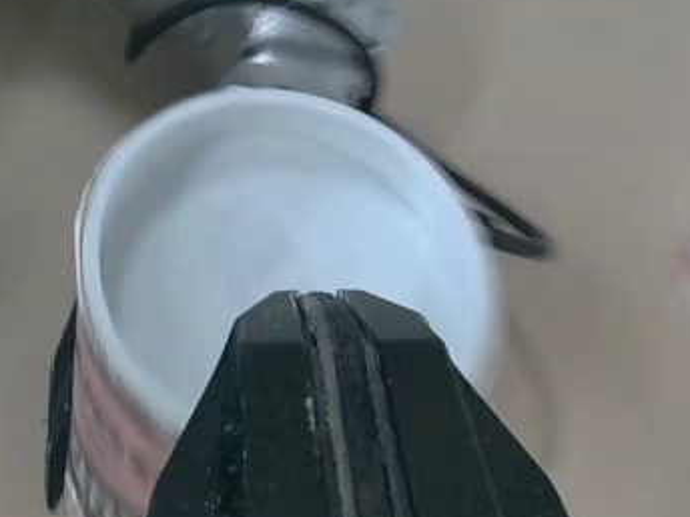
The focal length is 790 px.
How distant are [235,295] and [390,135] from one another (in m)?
0.042

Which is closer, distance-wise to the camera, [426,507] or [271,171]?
[426,507]

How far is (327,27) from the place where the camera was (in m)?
0.240

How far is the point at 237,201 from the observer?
130 millimetres

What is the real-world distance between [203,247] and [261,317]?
0.049 meters

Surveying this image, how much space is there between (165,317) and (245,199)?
0.080 ft

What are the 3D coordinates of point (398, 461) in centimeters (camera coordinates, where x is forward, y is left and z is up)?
(6.4, -0.4, -1.6)

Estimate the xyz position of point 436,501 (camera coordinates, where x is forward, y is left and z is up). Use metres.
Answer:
(0.062, -0.007, -0.019)

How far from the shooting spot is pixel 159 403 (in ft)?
0.377

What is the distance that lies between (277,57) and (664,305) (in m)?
0.185

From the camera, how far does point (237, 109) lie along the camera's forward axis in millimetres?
134

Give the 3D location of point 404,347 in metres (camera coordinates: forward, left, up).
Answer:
(0.075, -0.005, -0.008)

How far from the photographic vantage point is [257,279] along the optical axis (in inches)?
4.91

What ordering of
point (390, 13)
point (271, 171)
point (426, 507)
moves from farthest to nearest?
point (390, 13) > point (271, 171) > point (426, 507)

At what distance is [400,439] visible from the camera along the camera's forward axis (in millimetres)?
66

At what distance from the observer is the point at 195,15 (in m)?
0.244

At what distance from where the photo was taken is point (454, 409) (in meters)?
0.070

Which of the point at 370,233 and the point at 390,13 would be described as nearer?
the point at 370,233

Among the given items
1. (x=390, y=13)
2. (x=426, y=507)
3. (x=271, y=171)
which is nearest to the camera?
(x=426, y=507)

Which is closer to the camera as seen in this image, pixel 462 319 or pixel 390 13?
pixel 462 319

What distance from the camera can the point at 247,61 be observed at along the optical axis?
0.242m

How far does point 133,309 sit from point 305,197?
0.035 metres

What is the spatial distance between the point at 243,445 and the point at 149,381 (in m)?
0.056
